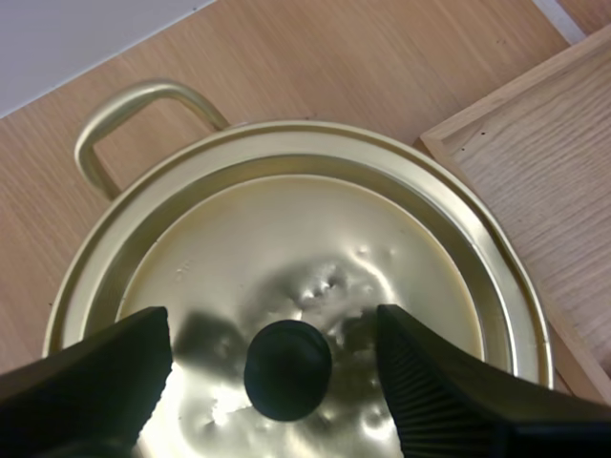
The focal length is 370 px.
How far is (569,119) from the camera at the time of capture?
20.8cm

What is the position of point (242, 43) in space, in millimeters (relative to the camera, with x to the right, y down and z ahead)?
(-43, -114, 228)

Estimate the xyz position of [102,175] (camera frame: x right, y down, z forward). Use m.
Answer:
(-0.077, -0.019, 0.135)

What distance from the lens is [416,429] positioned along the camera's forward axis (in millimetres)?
84

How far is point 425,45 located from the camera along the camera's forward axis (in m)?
0.226

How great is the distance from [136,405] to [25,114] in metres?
0.212

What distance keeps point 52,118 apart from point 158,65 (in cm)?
7.1

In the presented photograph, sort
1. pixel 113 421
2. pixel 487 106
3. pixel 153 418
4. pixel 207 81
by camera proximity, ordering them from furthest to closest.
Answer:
pixel 207 81, pixel 487 106, pixel 153 418, pixel 113 421

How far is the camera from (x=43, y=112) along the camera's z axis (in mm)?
221

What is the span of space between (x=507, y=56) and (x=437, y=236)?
0.158 metres

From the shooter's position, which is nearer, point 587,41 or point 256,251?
point 256,251

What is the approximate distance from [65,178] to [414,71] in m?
0.217

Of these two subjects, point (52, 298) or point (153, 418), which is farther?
point (52, 298)

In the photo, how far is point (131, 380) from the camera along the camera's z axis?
0.309ft

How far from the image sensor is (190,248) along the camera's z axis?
0.137m

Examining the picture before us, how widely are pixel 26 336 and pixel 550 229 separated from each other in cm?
28.9

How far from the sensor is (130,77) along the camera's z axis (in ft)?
0.739

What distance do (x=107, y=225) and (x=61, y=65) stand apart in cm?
15.7

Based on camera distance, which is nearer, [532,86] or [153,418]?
[153,418]

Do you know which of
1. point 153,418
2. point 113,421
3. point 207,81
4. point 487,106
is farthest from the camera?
point 207,81

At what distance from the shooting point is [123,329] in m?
0.092

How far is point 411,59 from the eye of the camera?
8.86 inches

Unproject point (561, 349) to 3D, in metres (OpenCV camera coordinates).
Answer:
(0.121, 0.059, 0.178)
